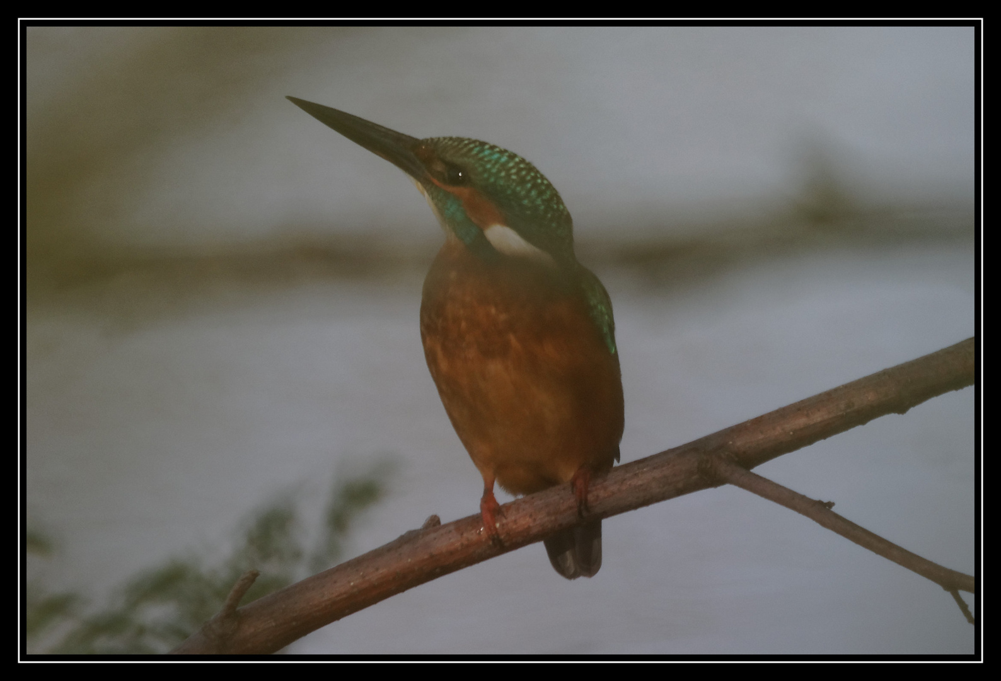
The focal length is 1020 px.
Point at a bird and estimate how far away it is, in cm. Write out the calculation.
Position in the image: (512, 325)
Edges: (440, 137), (597, 570)
Apparent size = √((597 - 440)² + (570 - 137)²) = 461 px
Actual size ≈ 11.6 cm
Distance from the camera = focal length × actual size / apparent size = 1020 × 11.6 / 461 = 25.7 cm
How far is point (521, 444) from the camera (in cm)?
26.2
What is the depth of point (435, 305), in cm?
25.7
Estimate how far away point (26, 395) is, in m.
0.258
